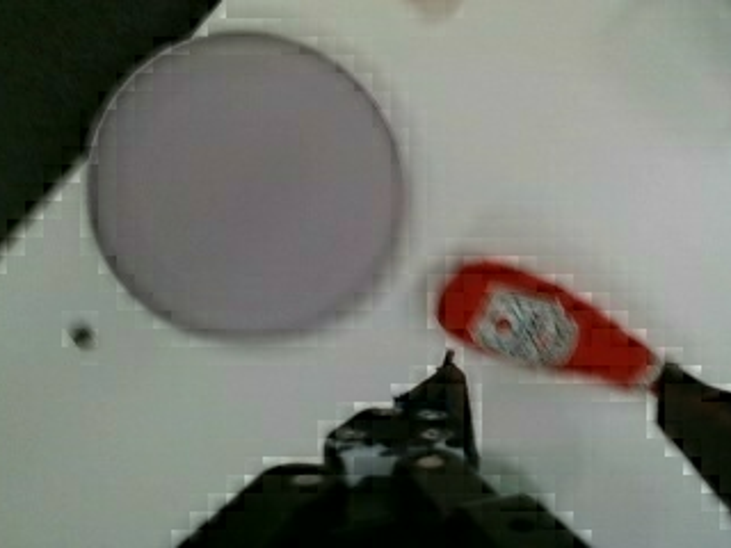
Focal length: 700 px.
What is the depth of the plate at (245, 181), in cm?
51.7
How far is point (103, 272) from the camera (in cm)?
53.9
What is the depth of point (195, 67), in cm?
50.2
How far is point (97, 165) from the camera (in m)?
0.514
